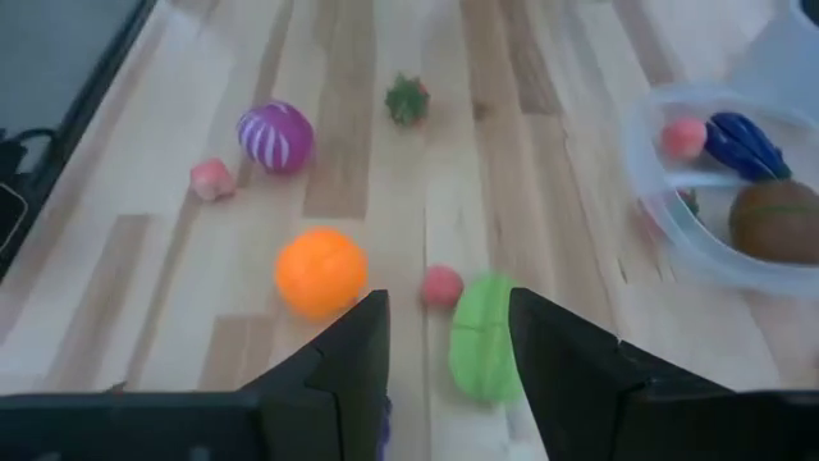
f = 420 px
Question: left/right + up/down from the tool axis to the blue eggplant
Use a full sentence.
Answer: In its own frame, the gripper should go toward the blue eggplant by 0.243 m to the right and 0.007 m up.

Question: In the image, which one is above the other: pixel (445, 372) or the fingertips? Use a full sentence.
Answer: The fingertips appear above pixel (445, 372) in the image.

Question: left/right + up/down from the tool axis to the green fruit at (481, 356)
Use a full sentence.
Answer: In its own frame, the gripper should go toward the green fruit at (481, 356) by 0.026 m to the right and 0.080 m down.

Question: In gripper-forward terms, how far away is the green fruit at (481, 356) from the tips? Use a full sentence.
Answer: Moving straight along its axis, the tool tip reaches the level of the green fruit at (481, 356) after 0.085 m.

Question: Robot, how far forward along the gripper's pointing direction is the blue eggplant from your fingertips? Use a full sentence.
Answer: The gripper's remaining advance to be level with the blue eggplant is 0.226 m.

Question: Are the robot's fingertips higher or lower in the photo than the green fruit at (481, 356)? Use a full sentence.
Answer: In the photo, the robot's fingertips appear higher than the green fruit at (481, 356).

